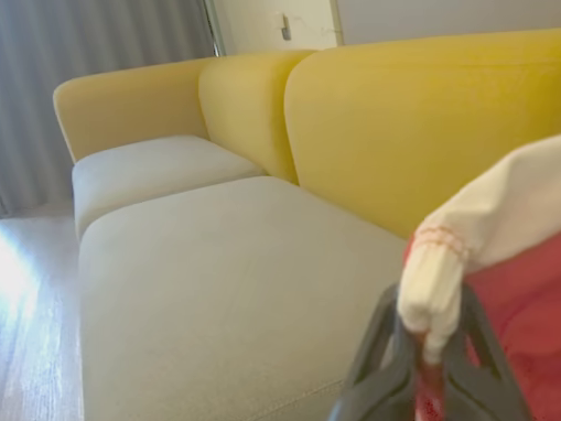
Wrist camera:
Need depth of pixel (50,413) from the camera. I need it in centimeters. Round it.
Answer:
about 138 cm
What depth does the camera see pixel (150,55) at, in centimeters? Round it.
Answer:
about 363 cm
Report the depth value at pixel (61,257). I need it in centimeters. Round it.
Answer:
about 254 cm
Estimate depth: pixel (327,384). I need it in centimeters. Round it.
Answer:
about 64 cm
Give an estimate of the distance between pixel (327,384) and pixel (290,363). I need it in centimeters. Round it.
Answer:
about 6 cm
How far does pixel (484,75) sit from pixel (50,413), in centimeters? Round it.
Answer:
about 123 cm
